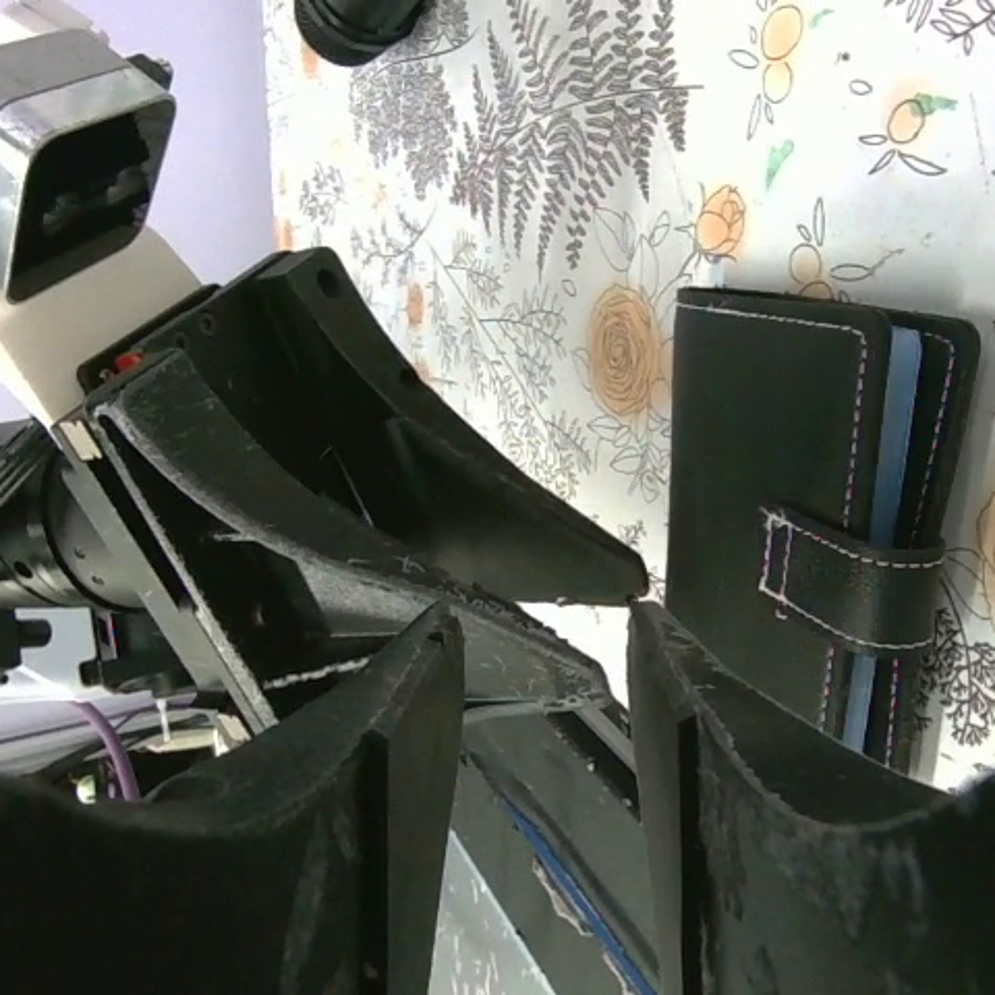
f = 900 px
| required lateral move for the wallet at pixel 823,384 | Right. |
| the wallet at pixel 823,384 forward separation from fingertips along the tool axis | 1.8 inches. |
